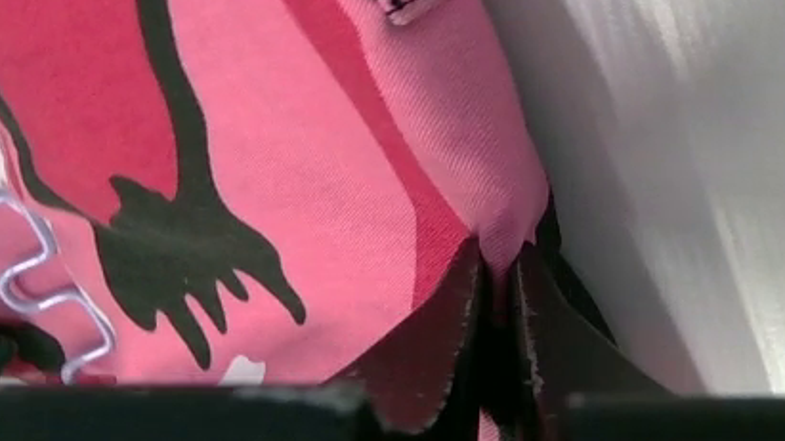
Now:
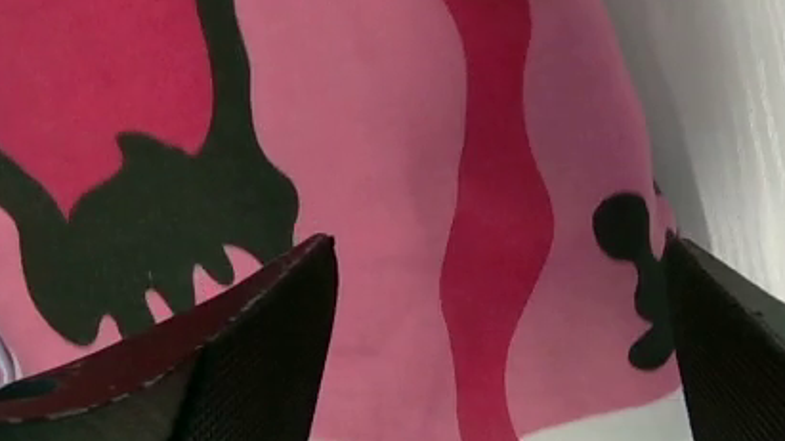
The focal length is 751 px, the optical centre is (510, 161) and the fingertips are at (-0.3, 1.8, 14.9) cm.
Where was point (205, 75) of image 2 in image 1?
[166, 125]
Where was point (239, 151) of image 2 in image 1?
[206, 203]
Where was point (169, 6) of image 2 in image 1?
[125, 58]
